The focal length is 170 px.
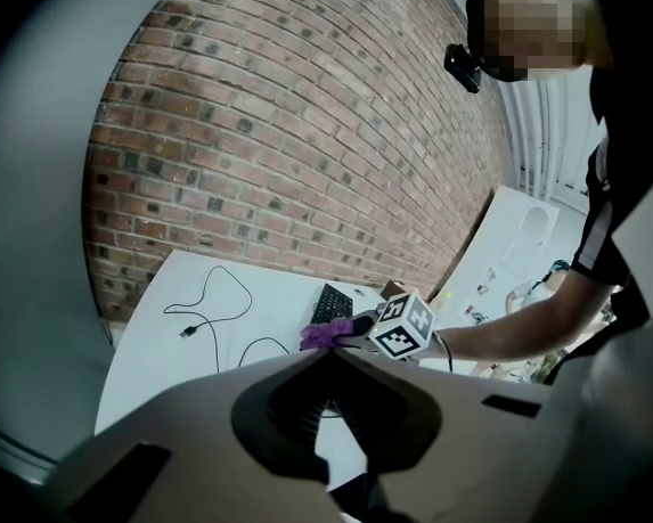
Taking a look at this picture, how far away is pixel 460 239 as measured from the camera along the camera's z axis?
1227 mm

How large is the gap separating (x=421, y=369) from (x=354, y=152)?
0.642 metres

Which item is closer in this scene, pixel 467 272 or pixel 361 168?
pixel 361 168

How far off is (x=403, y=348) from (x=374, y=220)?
0.596m

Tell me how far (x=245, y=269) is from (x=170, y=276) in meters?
0.231

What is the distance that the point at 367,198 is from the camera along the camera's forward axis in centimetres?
65.8

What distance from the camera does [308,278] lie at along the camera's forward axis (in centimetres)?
68.5

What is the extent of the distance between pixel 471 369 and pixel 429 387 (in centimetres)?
88.5

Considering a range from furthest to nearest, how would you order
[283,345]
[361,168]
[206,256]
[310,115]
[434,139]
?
[434,139] → [361,168] → [206,256] → [310,115] → [283,345]

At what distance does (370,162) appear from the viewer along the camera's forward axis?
581 millimetres

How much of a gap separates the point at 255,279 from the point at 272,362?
0.483 meters

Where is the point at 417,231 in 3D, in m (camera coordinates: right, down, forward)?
(0.519, -0.171, 0.903)

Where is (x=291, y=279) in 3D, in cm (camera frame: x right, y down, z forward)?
(-12.9, 6.6, 61.8)

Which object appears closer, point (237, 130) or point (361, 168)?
point (237, 130)

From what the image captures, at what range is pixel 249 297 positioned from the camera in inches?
17.10

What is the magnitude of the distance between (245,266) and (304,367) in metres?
0.550

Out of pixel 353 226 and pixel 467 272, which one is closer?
pixel 353 226

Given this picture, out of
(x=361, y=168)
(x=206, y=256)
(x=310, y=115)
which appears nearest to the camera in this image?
(x=310, y=115)

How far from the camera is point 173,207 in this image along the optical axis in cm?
39.1

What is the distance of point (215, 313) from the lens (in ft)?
1.098

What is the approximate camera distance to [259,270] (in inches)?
22.70

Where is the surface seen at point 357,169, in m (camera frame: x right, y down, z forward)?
(0.110, -0.336, 0.575)

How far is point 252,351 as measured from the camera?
11.82 inches
